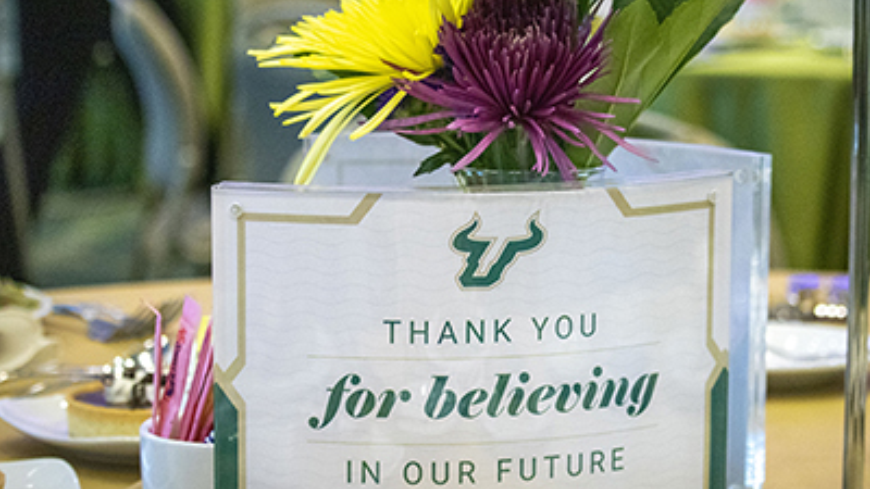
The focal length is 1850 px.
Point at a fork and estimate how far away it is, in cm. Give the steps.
Location: (118, 320)
Edges: (53, 311), (177, 314)
Span in the image = sqrt((177 - 53)**2 + (314 - 311)**2) = 124 px
Real span ~ 6.7 cm
Depth = focal length * real span / span in the image = 1850 * 6.7 / 124 = 100.0 cm
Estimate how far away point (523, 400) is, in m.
0.63
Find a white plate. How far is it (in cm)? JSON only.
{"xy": [55, 429], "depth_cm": 78.3}
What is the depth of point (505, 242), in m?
0.62
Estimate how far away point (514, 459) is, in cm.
63.6
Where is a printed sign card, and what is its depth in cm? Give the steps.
Location: (470, 379)
Edges: (218, 400), (727, 357)
Span in the image = sqrt((727 - 218)**2 + (400 - 357)**2) = 511 px
Real span ~ 17.4 cm
Depth = focal length * real span / span in the image = 1850 * 17.4 / 511 = 63.0 cm
